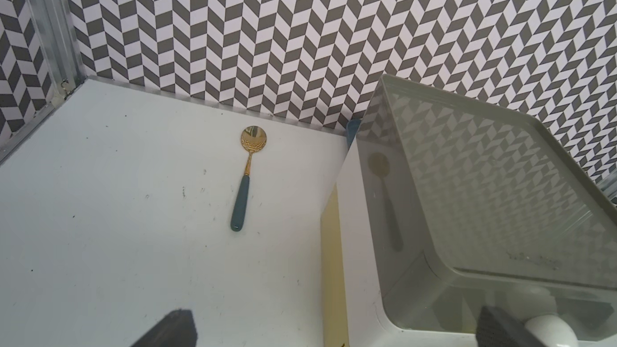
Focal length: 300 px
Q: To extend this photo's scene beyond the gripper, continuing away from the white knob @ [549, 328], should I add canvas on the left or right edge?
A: Left
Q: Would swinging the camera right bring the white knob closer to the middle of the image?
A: Yes
